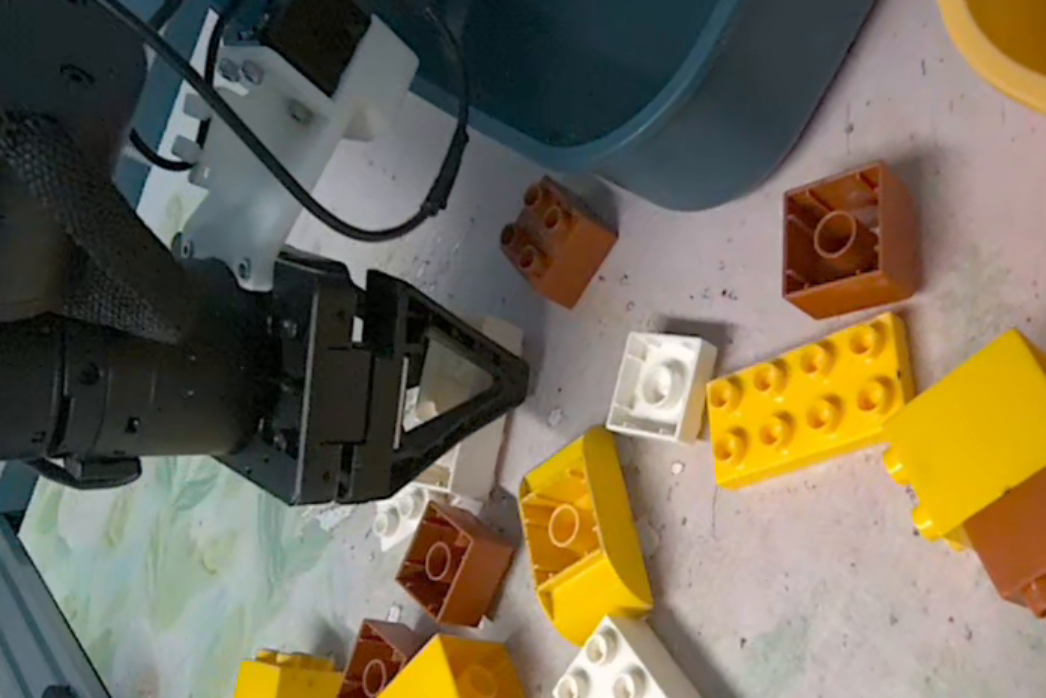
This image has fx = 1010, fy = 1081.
Does the small yellow plastic brick at pixel <809, 405> have a width larger than 2 centimetres? Return a boolean.
=> true
real length of the small yellow plastic brick at pixel <809, 405> in centimeters?
=> Around 6 centimetres, longest side.
What distance separates the small yellow plastic brick at pixel <809, 405> from the dark blue plastic tub at pixel <659, 9> in centimeters?
=> 17 centimetres or so.
Need the farther of the small yellow plastic brick at pixel <809, 405> and the dark blue plastic tub at pixel <659, 9> from the camera.
=> My answer is the dark blue plastic tub.
